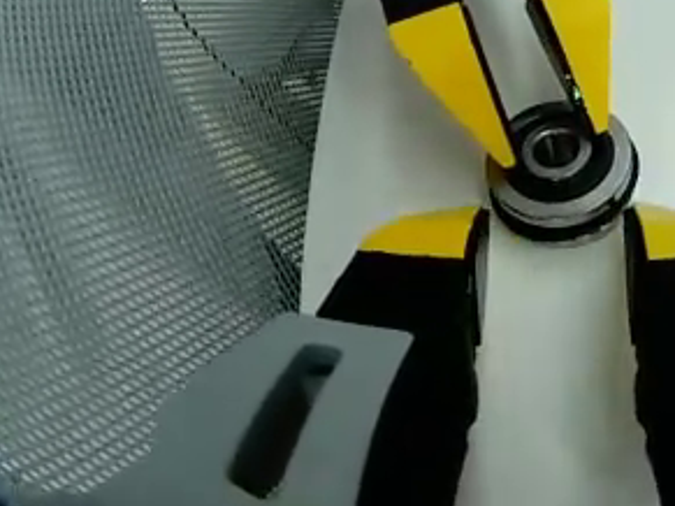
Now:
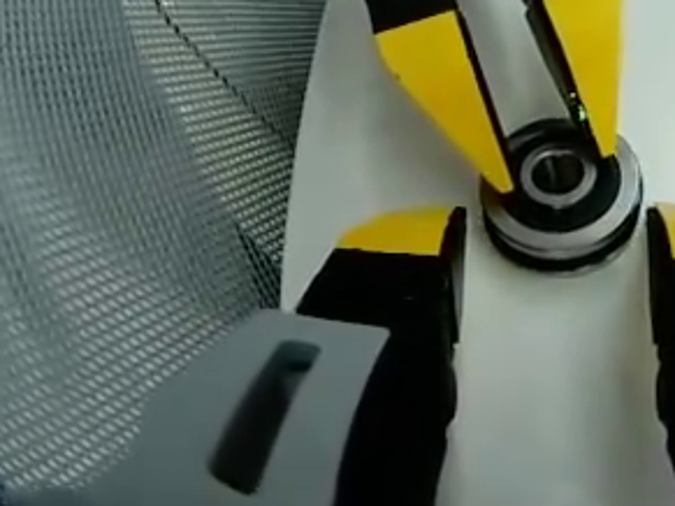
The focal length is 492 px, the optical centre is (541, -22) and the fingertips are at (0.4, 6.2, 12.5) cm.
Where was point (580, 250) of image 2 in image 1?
[578, 219]
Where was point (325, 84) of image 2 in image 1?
[344, 77]
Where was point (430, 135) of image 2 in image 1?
[440, 118]
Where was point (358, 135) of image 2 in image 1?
[375, 123]
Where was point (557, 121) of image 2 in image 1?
[556, 104]
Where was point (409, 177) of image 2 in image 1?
[424, 162]
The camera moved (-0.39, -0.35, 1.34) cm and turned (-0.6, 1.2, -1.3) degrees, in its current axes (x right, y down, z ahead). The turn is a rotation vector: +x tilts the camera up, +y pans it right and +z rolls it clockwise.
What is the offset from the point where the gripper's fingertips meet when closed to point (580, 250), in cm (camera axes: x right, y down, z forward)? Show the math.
Match in image 1: (578, 219)
Lens distortion: too large to triangulate
Estimated depth ≈ 10.4 cm
Right of the camera ≈ 0.9 cm
Down from the camera ≈ 6.5 cm
Offset = (right, down, depth) - fingertips = (0.9, 6.5, 10.4) - (0.4, 6.2, 12.5) = (0.5, 0.3, -2.1) cm
If I closed now, would that point be between the fingertips? yes
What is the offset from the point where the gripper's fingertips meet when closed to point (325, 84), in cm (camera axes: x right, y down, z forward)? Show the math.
Match in image 1: (344, 77)
Lens distortion: too large to triangulate
Estimated depth ≈ 18.3 cm
Right of the camera ≈ -8.8 cm
Down from the camera ≈ 4.3 cm
Offset = (right, down, depth) - fingertips = (-8.8, 4.3, 18.3) - (0.4, 6.2, 12.5) = (-9.2, -1.9, 5.8) cm
If I closed now, would that point be between the fingertips? no
